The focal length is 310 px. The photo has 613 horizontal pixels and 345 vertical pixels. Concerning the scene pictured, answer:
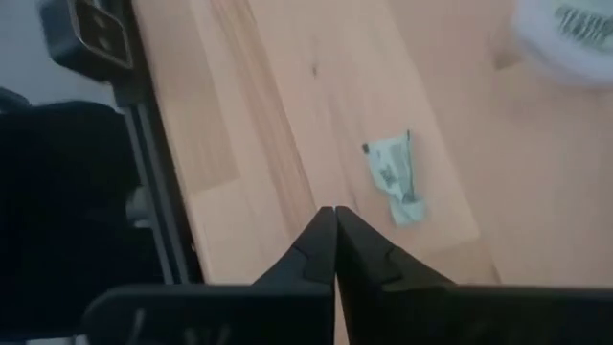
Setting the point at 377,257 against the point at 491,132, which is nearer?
the point at 377,257

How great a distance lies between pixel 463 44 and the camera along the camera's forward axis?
201mm

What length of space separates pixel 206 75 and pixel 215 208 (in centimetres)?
10.2

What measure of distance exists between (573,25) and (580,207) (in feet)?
0.340

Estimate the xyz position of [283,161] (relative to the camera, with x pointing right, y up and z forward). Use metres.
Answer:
(-0.016, 0.007, 0.218)

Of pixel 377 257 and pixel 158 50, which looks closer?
pixel 377 257

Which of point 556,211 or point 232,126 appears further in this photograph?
point 232,126

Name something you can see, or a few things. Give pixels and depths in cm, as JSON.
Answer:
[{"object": "crumpled packet", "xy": [395, 176], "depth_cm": 19.8}]

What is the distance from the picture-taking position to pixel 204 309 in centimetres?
3.4

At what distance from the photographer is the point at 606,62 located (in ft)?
0.512

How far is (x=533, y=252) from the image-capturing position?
0.596 feet

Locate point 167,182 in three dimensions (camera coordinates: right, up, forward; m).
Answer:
(-0.103, -0.008, 0.230)

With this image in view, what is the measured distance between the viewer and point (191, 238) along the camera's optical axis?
0.742 ft

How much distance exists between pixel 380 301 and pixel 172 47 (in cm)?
25.4

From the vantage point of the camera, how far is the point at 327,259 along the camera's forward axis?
67 mm

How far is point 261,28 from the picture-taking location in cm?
23.3

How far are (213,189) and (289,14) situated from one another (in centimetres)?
14.1

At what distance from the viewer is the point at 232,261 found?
0.218m
